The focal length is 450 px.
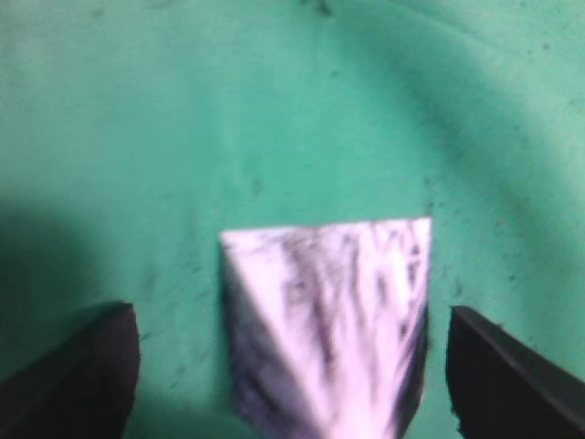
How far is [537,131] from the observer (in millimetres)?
126

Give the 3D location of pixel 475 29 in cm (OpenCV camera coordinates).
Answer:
(4.8, -4.6, 11.9)

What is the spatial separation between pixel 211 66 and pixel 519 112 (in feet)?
0.278

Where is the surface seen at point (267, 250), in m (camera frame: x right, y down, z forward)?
(-0.008, 0.013, 0.125)

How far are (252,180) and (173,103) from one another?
1.15 inches

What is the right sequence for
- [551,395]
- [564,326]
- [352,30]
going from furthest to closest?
1. [564,326]
2. [352,30]
3. [551,395]

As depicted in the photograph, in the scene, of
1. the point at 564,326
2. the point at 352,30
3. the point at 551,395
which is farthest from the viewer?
the point at 564,326

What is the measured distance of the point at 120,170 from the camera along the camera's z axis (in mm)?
122

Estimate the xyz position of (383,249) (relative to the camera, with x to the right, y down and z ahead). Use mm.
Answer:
(25, 13, 125)

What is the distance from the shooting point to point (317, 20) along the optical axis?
11.6cm

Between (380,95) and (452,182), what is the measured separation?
0.033 meters

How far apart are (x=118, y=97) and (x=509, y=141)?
107mm

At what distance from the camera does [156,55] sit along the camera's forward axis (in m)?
0.116

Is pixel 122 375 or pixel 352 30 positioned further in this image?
pixel 352 30

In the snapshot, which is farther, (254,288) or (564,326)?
(564,326)

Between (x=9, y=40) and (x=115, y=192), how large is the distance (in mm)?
45

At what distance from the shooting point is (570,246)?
0.135m

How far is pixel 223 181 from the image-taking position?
125mm

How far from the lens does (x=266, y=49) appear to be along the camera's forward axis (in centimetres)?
11.7

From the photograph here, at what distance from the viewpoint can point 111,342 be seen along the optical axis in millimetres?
94

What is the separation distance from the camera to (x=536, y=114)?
12.5cm

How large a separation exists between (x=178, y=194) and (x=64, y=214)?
3.2cm
